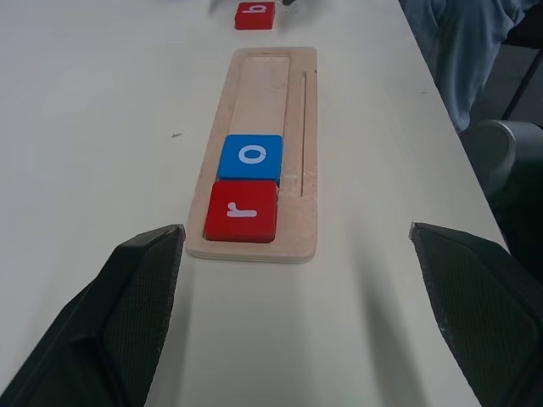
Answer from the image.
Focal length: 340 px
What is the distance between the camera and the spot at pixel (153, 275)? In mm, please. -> Approx. 80 mm.
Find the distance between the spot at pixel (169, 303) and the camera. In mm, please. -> Approx. 91 mm.
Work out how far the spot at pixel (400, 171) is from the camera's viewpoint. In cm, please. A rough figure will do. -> Approx. 16 cm.
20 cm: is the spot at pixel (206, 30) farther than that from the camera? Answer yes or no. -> Yes.
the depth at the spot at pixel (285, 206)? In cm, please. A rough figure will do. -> Approx. 14 cm.
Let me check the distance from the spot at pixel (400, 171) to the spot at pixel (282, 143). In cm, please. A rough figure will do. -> Approx. 6 cm.
